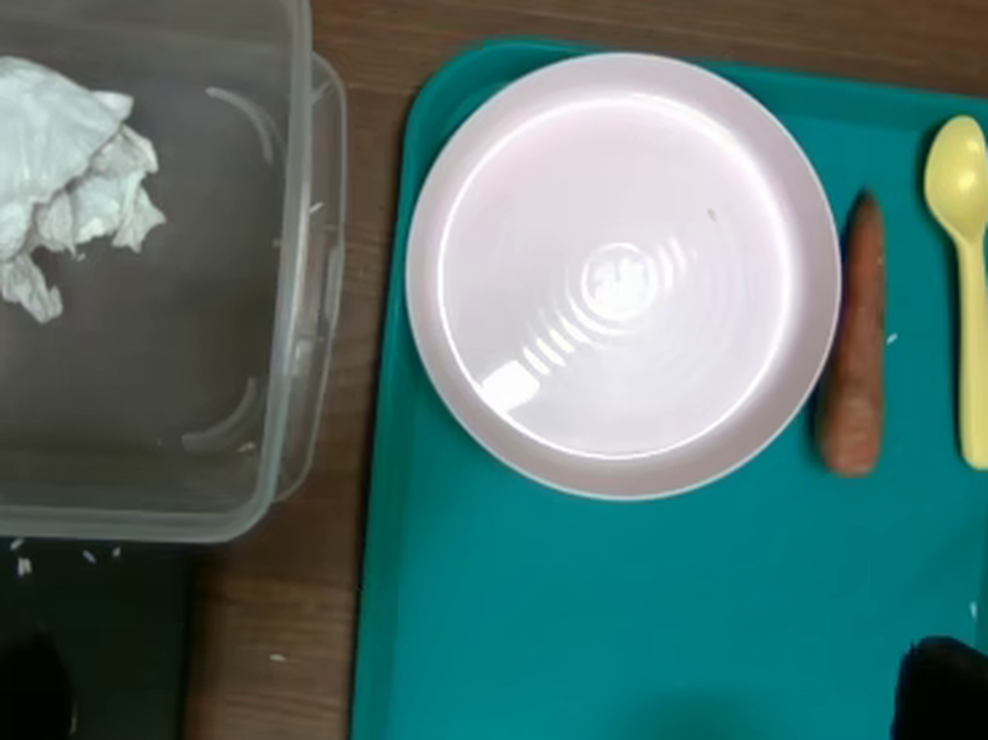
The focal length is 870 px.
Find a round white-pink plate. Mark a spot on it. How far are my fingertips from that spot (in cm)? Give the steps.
Where the fingertips would meet: pixel (476, 669), depth ~ 9.5 cm
Round white-pink plate: pixel (623, 255), depth ~ 38.1 cm
Ahead = object depth - fingertip depth = 38.1 - 9.5 = 28.6 cm
Right of the fingertips ~ 6.1 cm
Down from the fingertips ~ -8.1 cm
Straight-line distance = sqrt(ahead**2 + right**2 + down**2) = sqrt(28.6**2 + 6.1**2 + (-8.1)**2) = 30.3 cm
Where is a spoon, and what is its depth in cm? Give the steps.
Position in the image: (954, 174)
Edges: (954, 119), (973, 465)
Size in the image = sqrt((973 - 954)**2 + (465 - 119)**2) = 347 px
Real size ~ 15.8 cm
Distance = focal length * real size / size in the image = 870 * 15.8 / 347 = 39.6 cm
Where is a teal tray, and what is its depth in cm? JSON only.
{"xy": [628, 655], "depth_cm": 38.6}
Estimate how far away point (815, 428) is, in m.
0.387
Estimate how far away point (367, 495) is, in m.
0.375
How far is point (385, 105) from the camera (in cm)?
37.2
